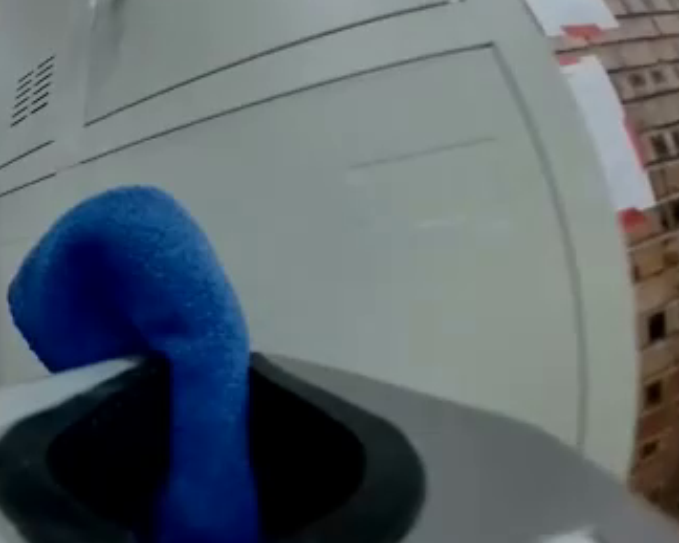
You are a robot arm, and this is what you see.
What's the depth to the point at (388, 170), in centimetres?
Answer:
15 cm.
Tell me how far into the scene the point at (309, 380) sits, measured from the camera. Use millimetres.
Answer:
93 mm.
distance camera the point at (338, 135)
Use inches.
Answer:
6 in.
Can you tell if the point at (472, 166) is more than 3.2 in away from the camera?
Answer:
Yes.
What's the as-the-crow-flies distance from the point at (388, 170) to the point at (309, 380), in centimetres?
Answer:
10 cm.
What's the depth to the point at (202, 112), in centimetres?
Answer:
15 cm.
